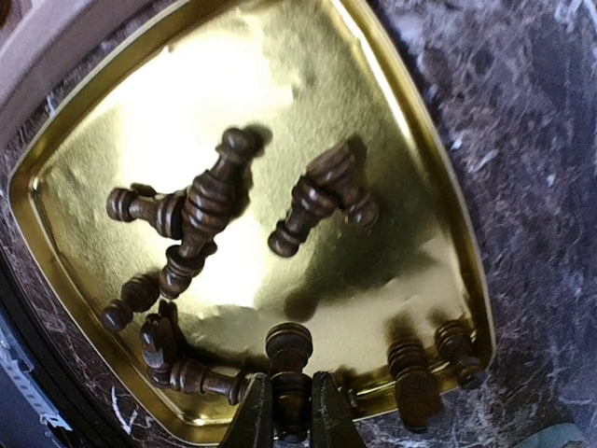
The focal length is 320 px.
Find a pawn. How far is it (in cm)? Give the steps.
Location: (330, 170)
Opposite edges: (324, 153), (361, 227)
Span in the image = √((361 − 324)² + (227 − 153)²) = 83 px
Actual span ≈ 2.6 cm
Distance = focal length × actual span ÷ span in the image = 320 × 2.6 ÷ 83 = 10.0 cm
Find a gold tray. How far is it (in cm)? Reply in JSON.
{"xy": [310, 70], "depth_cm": 9.5}
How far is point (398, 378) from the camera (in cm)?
11.2
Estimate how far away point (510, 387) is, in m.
0.126
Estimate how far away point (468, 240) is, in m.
0.094
